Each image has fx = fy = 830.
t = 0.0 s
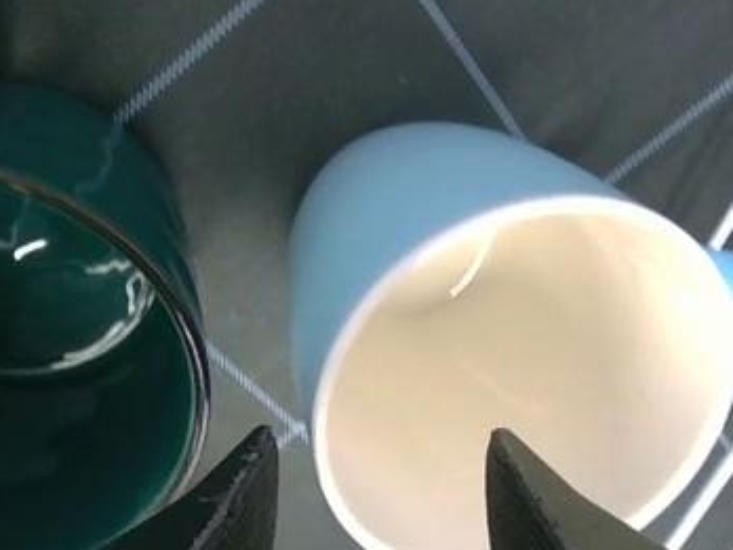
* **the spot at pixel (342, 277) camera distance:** 5.8 in
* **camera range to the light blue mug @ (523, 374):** 8.1 in
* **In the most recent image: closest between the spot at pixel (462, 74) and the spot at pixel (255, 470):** the spot at pixel (255, 470)
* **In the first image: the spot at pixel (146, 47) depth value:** 8.3 in
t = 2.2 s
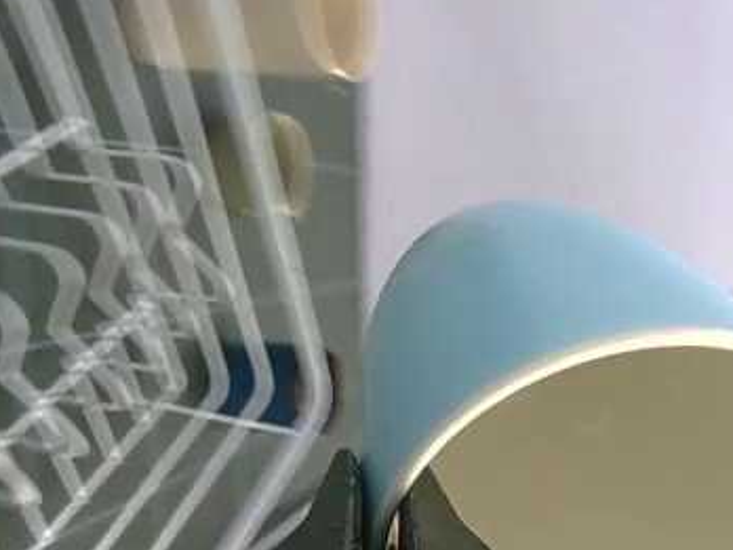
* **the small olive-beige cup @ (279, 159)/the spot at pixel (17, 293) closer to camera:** the spot at pixel (17, 293)
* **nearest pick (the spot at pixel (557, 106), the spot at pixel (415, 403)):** the spot at pixel (415, 403)
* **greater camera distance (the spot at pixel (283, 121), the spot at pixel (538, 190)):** the spot at pixel (538, 190)
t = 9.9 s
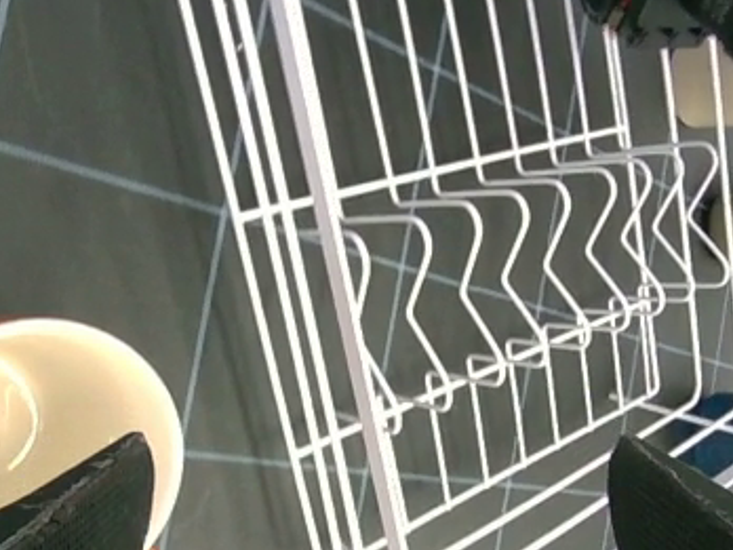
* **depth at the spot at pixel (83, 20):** 13.4 in
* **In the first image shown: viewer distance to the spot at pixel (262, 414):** 10.1 in
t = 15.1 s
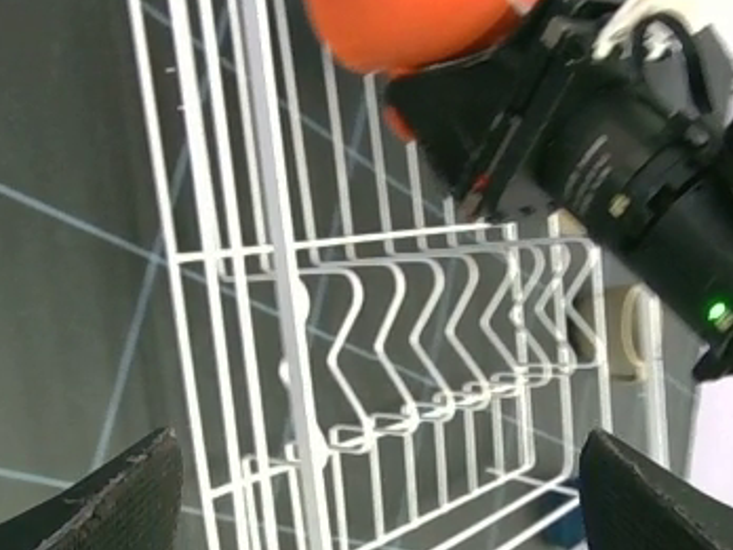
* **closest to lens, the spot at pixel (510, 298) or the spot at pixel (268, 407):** the spot at pixel (268, 407)
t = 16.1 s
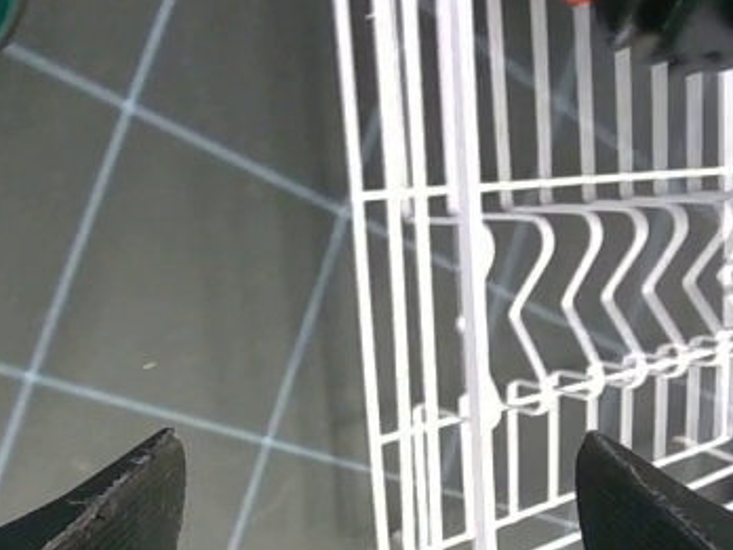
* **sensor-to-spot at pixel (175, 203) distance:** 13.3 in
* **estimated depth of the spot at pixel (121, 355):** 12.8 in
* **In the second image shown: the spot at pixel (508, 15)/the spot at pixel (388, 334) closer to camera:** the spot at pixel (388, 334)
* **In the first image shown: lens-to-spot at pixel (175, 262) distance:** 6.5 in
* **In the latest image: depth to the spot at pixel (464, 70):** 10.5 in
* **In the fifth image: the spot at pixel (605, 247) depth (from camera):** 18.9 in
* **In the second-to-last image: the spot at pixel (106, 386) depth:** 14.4 in
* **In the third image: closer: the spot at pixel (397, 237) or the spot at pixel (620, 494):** the spot at pixel (620, 494)
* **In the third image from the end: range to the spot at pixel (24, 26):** 12.9 in
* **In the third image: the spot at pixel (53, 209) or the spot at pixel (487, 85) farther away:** the spot at pixel (487, 85)
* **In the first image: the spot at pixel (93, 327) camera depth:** 9.0 in
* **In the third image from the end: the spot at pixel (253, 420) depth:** 15.1 in
